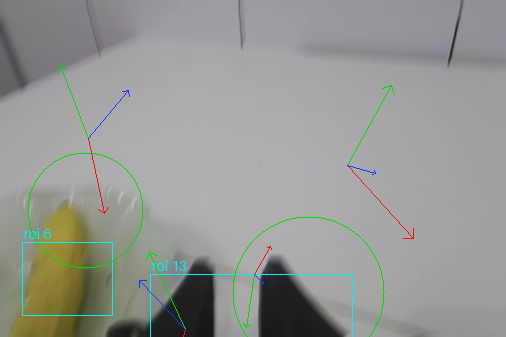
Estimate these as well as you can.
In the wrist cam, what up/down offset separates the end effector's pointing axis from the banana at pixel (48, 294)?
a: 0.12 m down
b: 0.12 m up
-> a: 0.12 m down
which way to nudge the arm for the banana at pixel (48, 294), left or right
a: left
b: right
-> a: left
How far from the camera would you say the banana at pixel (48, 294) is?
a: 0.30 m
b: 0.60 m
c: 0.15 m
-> a: 0.30 m
